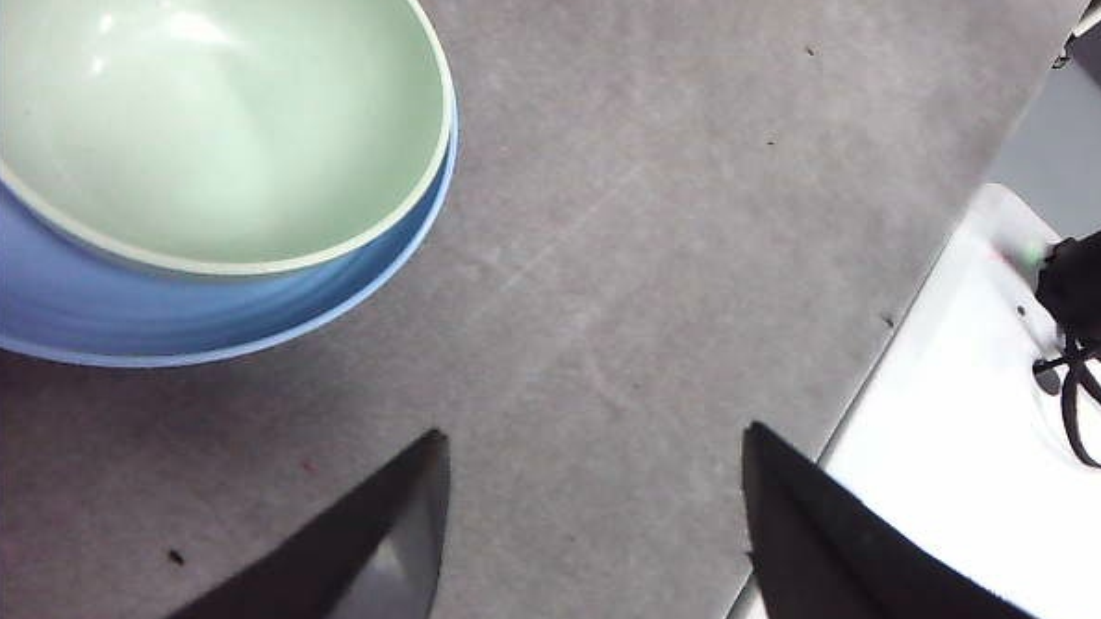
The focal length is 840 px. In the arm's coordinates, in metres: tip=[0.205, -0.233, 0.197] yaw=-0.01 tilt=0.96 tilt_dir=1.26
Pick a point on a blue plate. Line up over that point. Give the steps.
Blue plate: at (69, 304)
Going straight down, the gripper lands at: (381, 616)
Error right in the picture ≈ -0.100 m
Error up in the picture ≈ 0.067 m
Picture right, in the arm's axes = (cos(yaw), sin(yaw)) = (cos(-0.01), sin(-0.01)) = (1.000, -0.010)
Picture up, in the arm's axes = (-sin(yaw), cos(yaw)) = (0.010, 1.000)
Move = error right · picture right + error up · picture up = -0.100 · (1.000, -0.010) + 0.067 · (0.010, 1.000) = (-0.099, 0.068) m
New position = tip + move = (0.205, -0.233) + (-0.099, 0.068) = (0.106, -0.165) m
Length of the move = √((-0.099)² + 0.068²) = 0.120 m
Lined up to begin with (within 0.02 m)? 0.120 ≥ 0.02, so no
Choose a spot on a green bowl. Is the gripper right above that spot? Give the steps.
Green bowl: at (225, 91)
Going straight down, the gripper lands at: (381, 616)
Error right in the picture ≈ -0.080 m
Error up in the picture ≈ 0.162 m
Picture right, in the arm's axes = (cos(yaw), sin(yaw)) = (cos(-0.01), sin(-0.01)) = (1.000, -0.010)
Picture up, in the arm's axes = (-sin(yaw), cos(yaw)) = (0.010, 1.000)
Move = error right · picture right + error up · picture up = -0.080 · (1.000, -0.010) + 0.162 · (0.010, 1.000) = (-0.078, 0.163) m
New position = tip + move = (0.205, -0.233) + (-0.078, 0.163) = (0.127, -0.070) m
Length of the move = √((-0.078)² + 0.163²) = 0.181 m
Lined up (within 0.02 m)? 0.181 ≥ 0.02, so no
